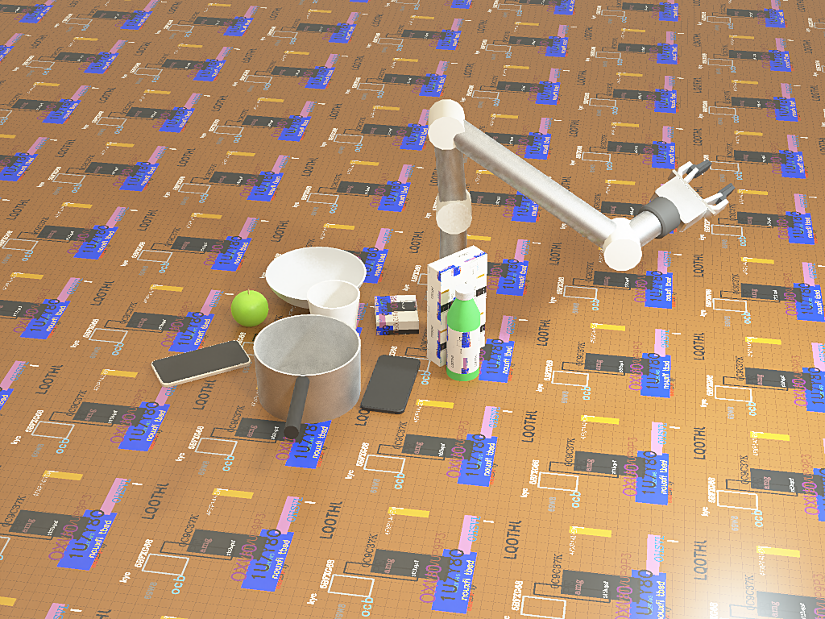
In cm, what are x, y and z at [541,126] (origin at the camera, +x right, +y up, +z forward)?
(28.0, 39.5, 316.8)

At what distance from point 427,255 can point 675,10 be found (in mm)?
1352

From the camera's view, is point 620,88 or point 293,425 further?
point 620,88

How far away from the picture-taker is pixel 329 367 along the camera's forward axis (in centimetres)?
242.1

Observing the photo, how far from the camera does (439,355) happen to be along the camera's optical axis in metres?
2.415

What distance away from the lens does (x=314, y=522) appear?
210.9 cm

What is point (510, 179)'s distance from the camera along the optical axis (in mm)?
2344

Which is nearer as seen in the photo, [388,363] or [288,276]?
[388,363]

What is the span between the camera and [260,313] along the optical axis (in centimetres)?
249.8

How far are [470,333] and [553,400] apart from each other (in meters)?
0.171

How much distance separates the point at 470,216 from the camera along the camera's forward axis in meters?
2.442

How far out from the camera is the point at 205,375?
239.9 cm

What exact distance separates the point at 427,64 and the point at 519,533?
1.624 metres

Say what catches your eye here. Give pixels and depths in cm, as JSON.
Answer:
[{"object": "bottle", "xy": [463, 335], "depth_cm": 234.4}]

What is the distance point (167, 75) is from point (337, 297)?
45.27 inches

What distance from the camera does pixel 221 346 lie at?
246.2cm

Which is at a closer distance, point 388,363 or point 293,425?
point 293,425

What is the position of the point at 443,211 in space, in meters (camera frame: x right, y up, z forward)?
(0.052, 0.163, 2.437)
